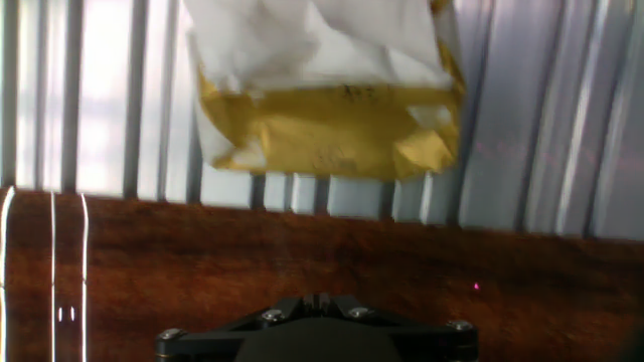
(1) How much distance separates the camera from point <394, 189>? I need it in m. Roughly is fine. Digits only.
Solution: 0.28
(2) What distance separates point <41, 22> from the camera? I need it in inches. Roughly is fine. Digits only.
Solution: 11
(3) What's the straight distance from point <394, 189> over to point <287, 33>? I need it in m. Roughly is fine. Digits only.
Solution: 0.11
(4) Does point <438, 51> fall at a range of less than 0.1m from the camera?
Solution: No.
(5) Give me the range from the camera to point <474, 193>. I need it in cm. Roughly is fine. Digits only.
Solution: 27
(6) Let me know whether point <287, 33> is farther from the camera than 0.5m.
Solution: No.
